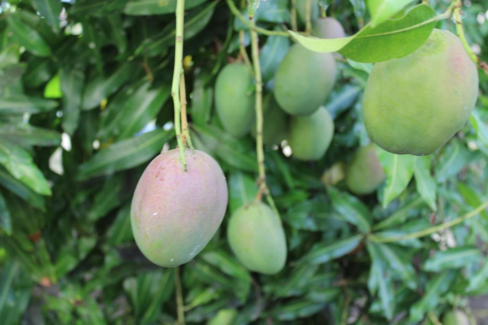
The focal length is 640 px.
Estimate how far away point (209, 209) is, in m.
0.560
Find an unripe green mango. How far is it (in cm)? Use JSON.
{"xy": [421, 96], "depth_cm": 54.4}
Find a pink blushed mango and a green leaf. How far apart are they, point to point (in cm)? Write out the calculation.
Pink blushed mango: pixel (178, 206), depth ≈ 54.3 cm
Green leaf: pixel (379, 38), depth ≈ 52.3 cm
Gap in the image plane ≈ 21.6 cm
Depth gap = 54.3 - 52.3 = 2.0 cm
Distance = sqrt(gap in the image plane^2 + depth gap^2) = sqrt(21.6^2 + 2.0^2) = 21.7 cm
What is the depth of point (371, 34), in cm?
52.0
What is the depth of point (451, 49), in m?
0.554
